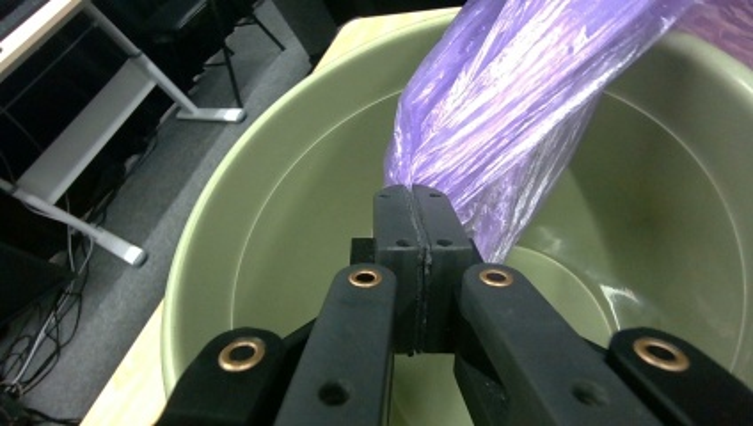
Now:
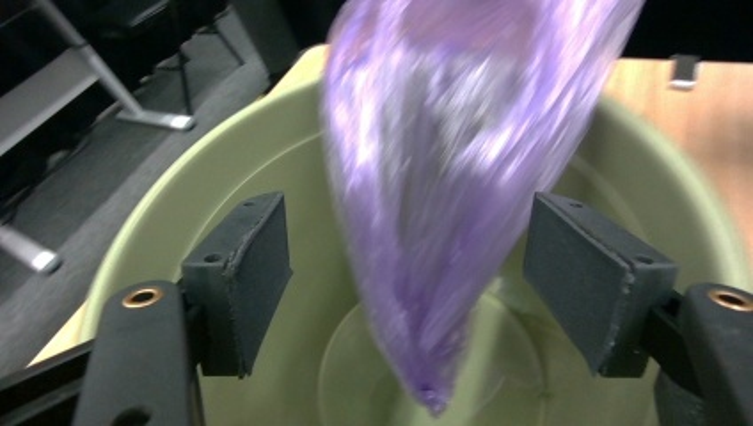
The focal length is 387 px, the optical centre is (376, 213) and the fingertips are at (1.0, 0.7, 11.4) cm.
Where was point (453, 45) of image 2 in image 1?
out of view
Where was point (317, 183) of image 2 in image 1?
[363, 157]
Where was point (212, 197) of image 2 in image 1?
[266, 182]
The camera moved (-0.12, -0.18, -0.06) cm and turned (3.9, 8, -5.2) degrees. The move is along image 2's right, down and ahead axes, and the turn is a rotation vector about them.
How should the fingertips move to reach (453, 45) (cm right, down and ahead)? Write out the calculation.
Match in image 1: out of view, so can't triangulate
Estimated depth ≈ 14.5 cm
Right of the camera = (x − centre x) × depth ÷ focal length = (453 − 376) × 14.5 ÷ 387 = 2.9 cm
Down from the camera = (y − centre y) × depth ÷ focal length = (45 − 213) × 14.5 ÷ 387 = -6.3 cm
Offset = (right, down, depth) − fingertips = (2.9, -6.3, 14.5) − (1.0, 0.7, 11.4) = (1.9, -7.0, 3.1) cm
Is that point where the fingertips would close? no
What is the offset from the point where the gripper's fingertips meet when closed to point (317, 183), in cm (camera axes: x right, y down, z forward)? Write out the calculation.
Match in image 1: (363, 157)
Lens distortion: small
Corrected for the turn = (363, 157) rotated by (-3.9, -8, 5.2) degrees = (313, 180)
Disparity in x = 313 − 317 = -4 px, too small to triangulate
Estimated depth ≈ 23.9 cm
Right of the camera = (x − centre x) × depth ÷ focal length = (317 − 376) × 23.9 ÷ 387 = -3.6 cm
Down from the camera = (y − centre y) × depth ÷ focal length = (183 − 213) × 23.9 ÷ 387 = -1.9 cm
Offset = (right, down, depth) − fingertips = (-3.6, -1.9, 23.9) − (1.0, 0.7, 11.4) = (-4.6, -2.6, 12.5) cm
Is that point where the fingertips would close? no
